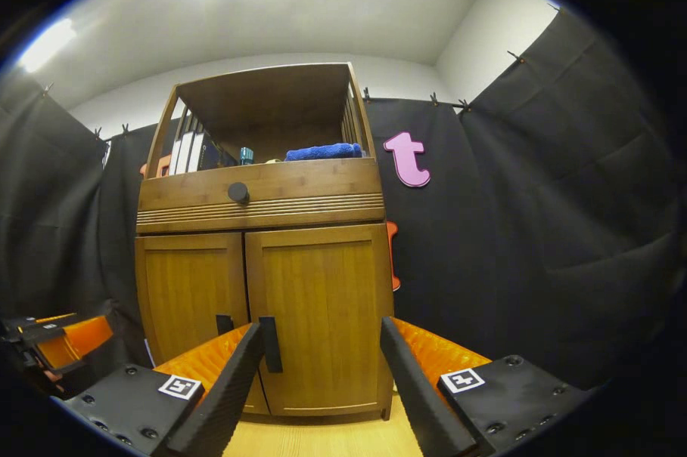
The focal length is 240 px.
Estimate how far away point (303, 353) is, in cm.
41.2
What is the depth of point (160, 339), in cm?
40.0
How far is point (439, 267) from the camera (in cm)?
92.1
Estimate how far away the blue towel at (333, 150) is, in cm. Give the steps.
Real size ≈ 18.1 cm
Opposite edges: (286, 153), (361, 149)
Apparent size = √((361 − 286)² + (153 − 149)²) = 75 px
Distance = focal length × real size ÷ apparent size = 240 × 18.1 ÷ 75 = 57.9 cm
